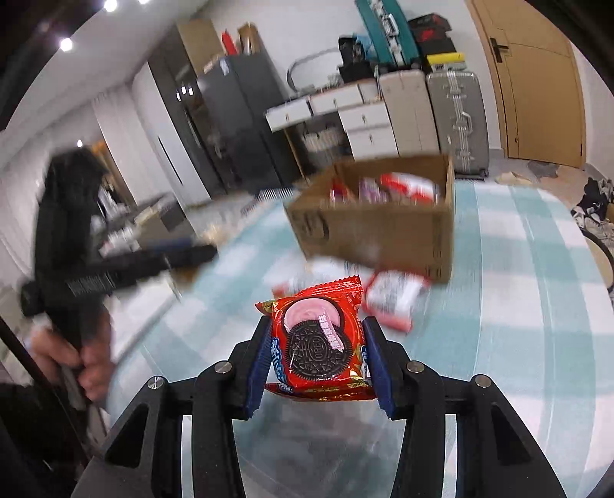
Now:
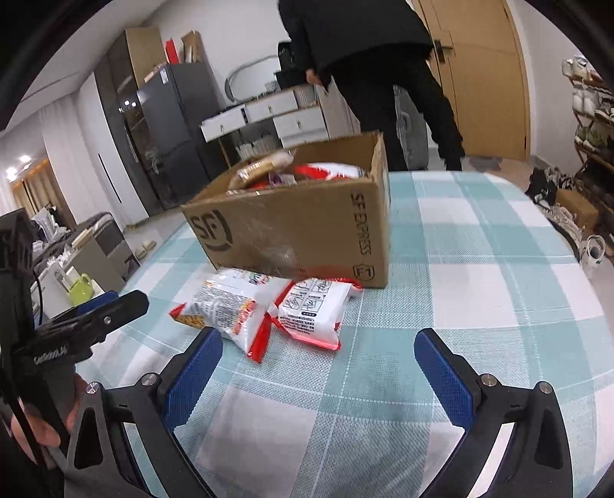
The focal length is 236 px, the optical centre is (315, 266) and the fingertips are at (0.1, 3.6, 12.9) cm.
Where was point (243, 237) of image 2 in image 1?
[338, 236]
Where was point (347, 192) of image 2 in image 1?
[430, 214]
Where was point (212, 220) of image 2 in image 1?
[313, 219]
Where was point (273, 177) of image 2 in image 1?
[361, 186]
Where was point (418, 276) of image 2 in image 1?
[472, 278]
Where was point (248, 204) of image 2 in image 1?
[348, 214]
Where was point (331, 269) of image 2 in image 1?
[407, 265]
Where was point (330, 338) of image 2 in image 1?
[405, 322]
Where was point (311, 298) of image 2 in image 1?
[393, 289]
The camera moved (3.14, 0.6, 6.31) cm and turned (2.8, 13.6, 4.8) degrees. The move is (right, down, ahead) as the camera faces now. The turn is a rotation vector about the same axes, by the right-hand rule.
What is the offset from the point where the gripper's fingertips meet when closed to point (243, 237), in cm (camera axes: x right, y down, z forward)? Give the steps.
Same point in image 1: (338, 236)
Lens distortion: too large to triangulate
Depth: about 22.5 cm
Right of the camera: about -7.2 cm
Down from the camera: about -2.9 cm
Offset = (right, down, depth) - fingertips = (-7.2, -2.9, 22.5) - (0.1, 3.6, 12.9) = (-7.3, -6.5, 9.6) cm
Between the fingers? no
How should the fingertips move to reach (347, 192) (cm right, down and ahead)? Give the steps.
Same point in image 1: (430, 214)
Lens distortion: too large to triangulate
Depth: about 16.3 cm
Right of the camera: about 2.3 cm
Down from the camera: about -5.3 cm
Offset = (right, down, depth) - fingertips = (2.3, -5.3, 16.3) - (0.1, 3.6, 12.9) = (2.2, -8.9, 3.4) cm
Between the fingers? no
